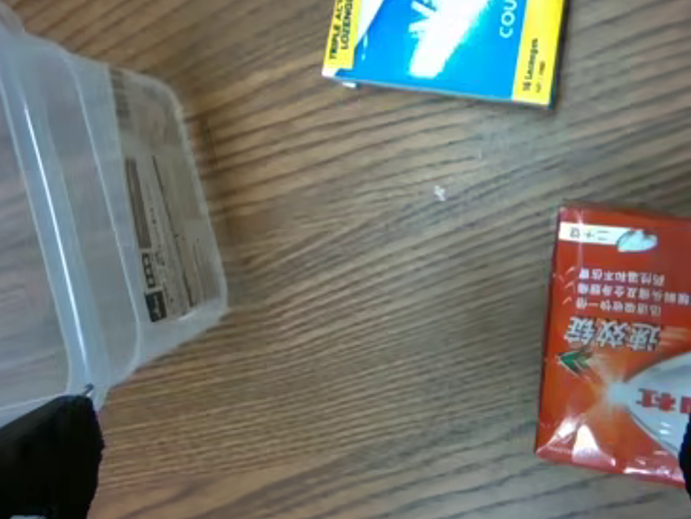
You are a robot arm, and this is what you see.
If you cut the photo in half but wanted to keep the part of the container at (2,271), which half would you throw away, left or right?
right
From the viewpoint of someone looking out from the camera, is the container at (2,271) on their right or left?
left
